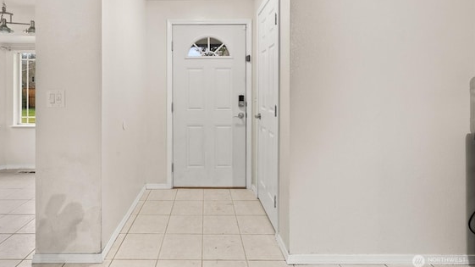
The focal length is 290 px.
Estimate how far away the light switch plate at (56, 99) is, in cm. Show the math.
Edge pixels: (46, 98), (65, 98)
Actual size: about 13.1 cm
Size in the image = 65 - 46 = 19 px
Depth = focal length * actual size / size in the image = 290 * 13.1 / 19 = 199.9 cm
